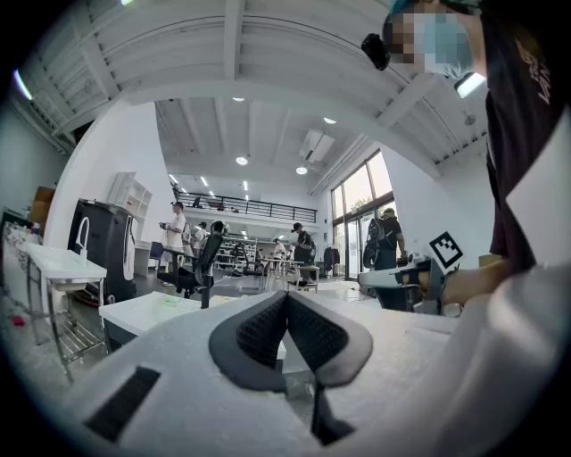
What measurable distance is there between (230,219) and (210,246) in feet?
17.818

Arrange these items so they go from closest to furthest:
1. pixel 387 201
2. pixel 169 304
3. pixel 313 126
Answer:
1. pixel 169 304
2. pixel 387 201
3. pixel 313 126

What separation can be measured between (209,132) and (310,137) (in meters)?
4.727

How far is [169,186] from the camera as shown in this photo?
3151 mm

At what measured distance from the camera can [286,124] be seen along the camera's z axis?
483.5cm

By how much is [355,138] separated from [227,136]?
579.2 centimetres

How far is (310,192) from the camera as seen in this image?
7.642m

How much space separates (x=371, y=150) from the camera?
4.201 m

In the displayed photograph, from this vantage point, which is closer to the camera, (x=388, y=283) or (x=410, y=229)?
(x=388, y=283)

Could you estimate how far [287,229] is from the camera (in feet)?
24.577

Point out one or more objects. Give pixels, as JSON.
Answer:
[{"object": "table", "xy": [153, 308]}]

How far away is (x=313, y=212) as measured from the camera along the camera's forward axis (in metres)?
7.771

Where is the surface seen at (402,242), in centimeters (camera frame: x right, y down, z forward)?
(185.8, 27.6, 173.4)

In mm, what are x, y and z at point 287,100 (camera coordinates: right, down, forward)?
(22, -1414, 1201)

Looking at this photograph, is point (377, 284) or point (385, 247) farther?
point (385, 247)

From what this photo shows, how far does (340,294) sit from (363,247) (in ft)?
7.604

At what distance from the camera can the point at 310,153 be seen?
4.947 m

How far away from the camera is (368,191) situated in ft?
14.769
